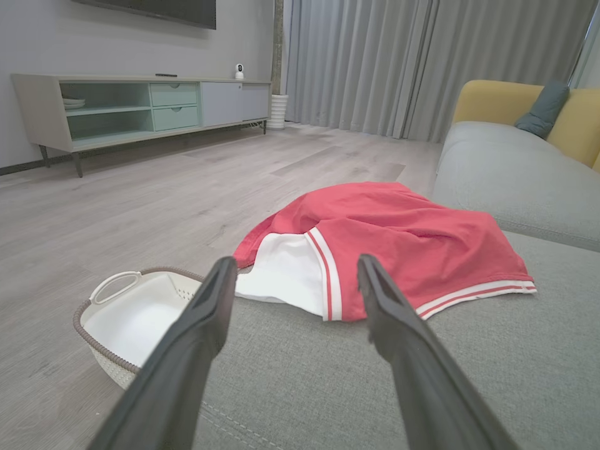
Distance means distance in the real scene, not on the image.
the point at (240,60) to the point at (60,242) straight line: 2.7m.
the point at (485,47) distance from lens: 3.1m.
the point at (444,123) rearward offset from the point at (242,82): 0.8m.
the point at (240,60)/the point at (60,242) closer to camera: The point at (60,242).
the point at (46,365) observed depth: 0.6m.
the point at (347,140) observed depth: 3.2m.
